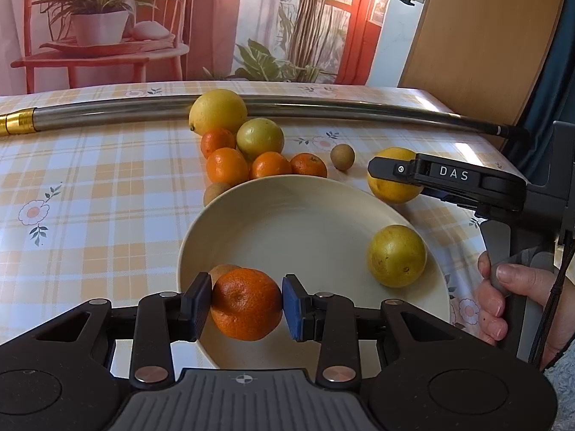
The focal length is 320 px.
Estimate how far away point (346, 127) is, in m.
0.406
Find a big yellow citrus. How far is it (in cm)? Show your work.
Pixel: (216, 112)
Edges: (189, 112), (247, 112)
Size in pixels = 247 - 189 = 58 px
Actual size ~ 6.0 cm
Depth = focal length * actual size / size in pixels = 320 * 6.0 / 58 = 33.1 cm
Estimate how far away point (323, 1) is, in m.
0.642
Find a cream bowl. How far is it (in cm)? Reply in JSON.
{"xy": [293, 181], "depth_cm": 26.7}
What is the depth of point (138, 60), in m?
0.687
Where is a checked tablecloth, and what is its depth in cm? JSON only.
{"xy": [59, 193], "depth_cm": 25.8}
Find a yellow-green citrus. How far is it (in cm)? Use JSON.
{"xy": [396, 256], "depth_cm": 20.3}
